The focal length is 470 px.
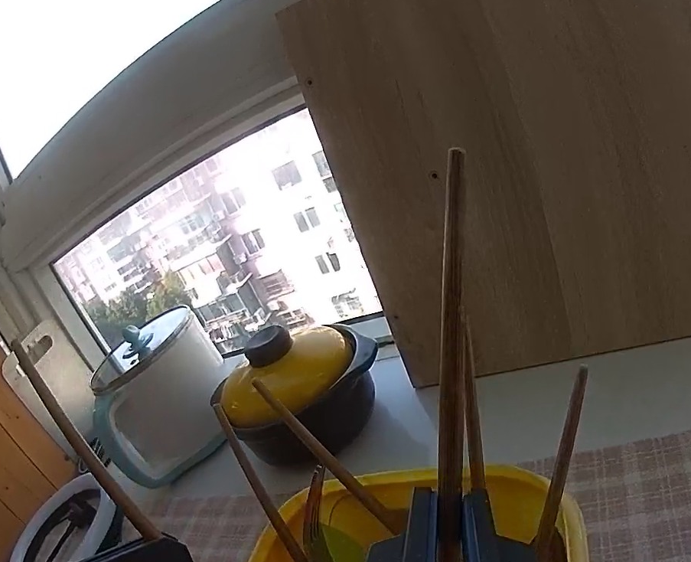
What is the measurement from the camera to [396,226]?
0.44 metres

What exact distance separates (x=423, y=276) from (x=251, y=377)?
7.64 inches

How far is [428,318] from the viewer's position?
1.501 ft

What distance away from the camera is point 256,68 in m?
0.45

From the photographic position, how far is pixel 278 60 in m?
0.44

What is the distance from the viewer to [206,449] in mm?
544

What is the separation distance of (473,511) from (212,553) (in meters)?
0.40

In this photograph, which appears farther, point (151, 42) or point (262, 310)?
point (262, 310)

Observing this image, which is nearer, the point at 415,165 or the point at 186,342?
the point at 415,165

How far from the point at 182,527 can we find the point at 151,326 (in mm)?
277

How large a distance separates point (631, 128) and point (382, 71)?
0.712ft

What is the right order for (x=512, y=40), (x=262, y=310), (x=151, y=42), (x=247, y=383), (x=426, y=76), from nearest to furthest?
(x=512, y=40) < (x=426, y=76) < (x=247, y=383) < (x=151, y=42) < (x=262, y=310)

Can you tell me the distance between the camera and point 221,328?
2.353 feet

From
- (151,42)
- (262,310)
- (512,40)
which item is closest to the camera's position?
(512,40)

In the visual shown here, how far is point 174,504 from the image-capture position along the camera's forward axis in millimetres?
490

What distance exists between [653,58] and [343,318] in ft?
1.61

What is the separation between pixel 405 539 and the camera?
0.09m

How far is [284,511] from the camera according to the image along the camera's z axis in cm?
20.8

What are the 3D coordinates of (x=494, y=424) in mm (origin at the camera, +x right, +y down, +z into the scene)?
(132, 127, 390)

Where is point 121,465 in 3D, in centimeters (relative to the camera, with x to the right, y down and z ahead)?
(-27.6, 19.9, 48.5)

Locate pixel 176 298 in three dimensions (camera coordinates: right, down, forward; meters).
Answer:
(-0.269, 0.019, 0.716)

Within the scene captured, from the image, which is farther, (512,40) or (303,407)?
(303,407)

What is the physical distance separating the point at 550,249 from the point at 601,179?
0.263 feet
